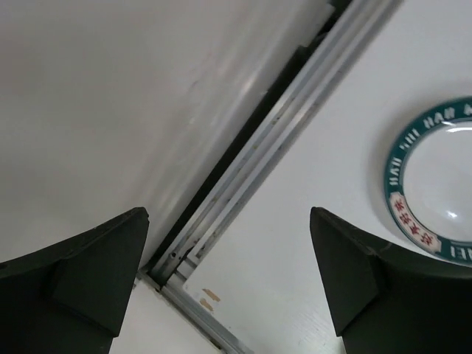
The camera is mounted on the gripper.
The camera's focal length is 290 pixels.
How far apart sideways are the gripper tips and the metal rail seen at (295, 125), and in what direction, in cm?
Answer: 9 cm right.
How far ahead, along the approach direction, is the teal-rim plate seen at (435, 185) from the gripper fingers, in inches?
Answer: 6 in.
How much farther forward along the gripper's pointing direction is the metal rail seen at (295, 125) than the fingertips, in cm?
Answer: 24 cm.
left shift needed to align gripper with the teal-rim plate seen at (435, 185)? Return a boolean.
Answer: False
